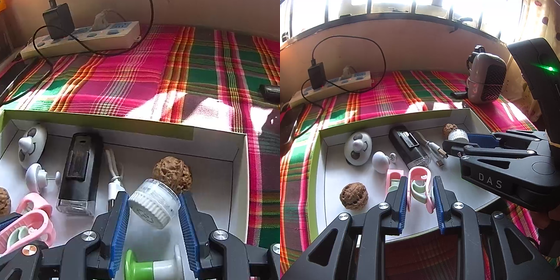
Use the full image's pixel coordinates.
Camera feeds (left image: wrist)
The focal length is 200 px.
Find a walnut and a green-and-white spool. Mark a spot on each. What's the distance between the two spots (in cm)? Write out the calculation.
Walnut: pixel (173, 173), depth ≈ 12.7 cm
Green-and-white spool: pixel (153, 274), depth ≈ 9.0 cm
Difference in the image plane ≈ 5.1 cm
Depth difference = 12.7 - 9.0 = 3.7 cm
Distance = √(difference in the image plane² + depth difference²) = √(5.1² + 3.7²) = 6.3 cm
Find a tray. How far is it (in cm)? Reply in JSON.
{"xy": [239, 189], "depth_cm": 12.0}
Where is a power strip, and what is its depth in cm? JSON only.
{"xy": [85, 39], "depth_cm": 29.1}
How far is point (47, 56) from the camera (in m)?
0.324
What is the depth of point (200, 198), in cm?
13.9
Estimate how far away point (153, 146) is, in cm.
16.1
